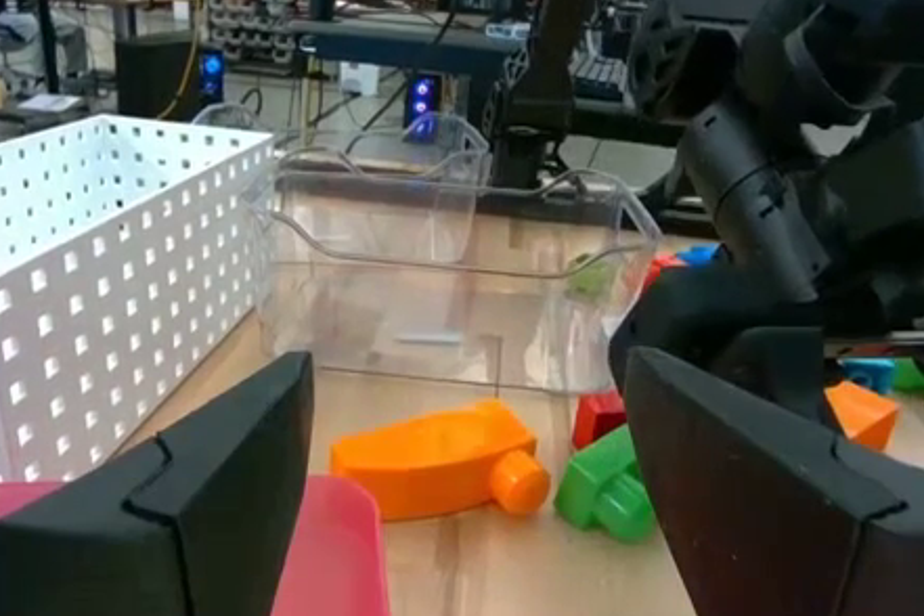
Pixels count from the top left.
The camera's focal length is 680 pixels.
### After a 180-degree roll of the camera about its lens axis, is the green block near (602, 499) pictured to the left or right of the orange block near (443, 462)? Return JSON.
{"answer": "left"}

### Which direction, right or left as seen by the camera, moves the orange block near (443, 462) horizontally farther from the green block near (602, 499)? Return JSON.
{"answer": "left"}

